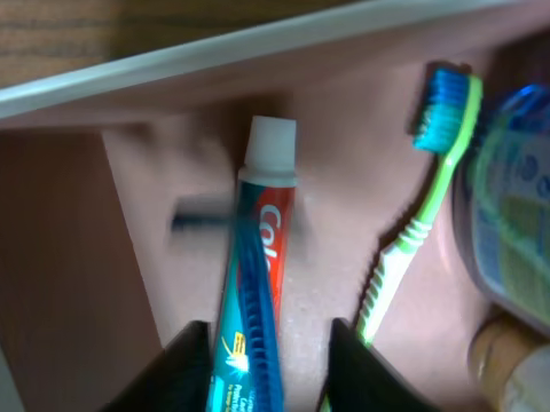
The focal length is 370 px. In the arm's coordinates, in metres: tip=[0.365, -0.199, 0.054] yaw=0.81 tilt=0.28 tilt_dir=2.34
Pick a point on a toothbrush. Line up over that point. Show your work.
Toothbrush: at (452, 104)
Where the gripper would land: (254, 259)
Error right in the picture ≈ 0.072 m
Error up in the picture ≈ 0.064 m
Picture right, in the arm's axes = (cos(yaw), sin(yaw)) = (cos(0.81), sin(0.81)) = (0.689, 0.724)
Picture up, in the arm's axes = (-sin(yaw), cos(yaw)) = (-0.724, 0.689)
Move = error right * picture right + error up * picture up = 0.072 * (0.689, 0.724) + 0.064 * (-0.724, 0.689) = (0.003, 0.096) m
Goal = tip + move = (0.365, -0.199) + (0.003, 0.096) = (0.368, -0.103) m
Length of the move = sqrt(0.003^2 + 0.096^2) = 0.096 m
Lined up before moving (within 0.02 m)? 0.096 >= 0.02, so no
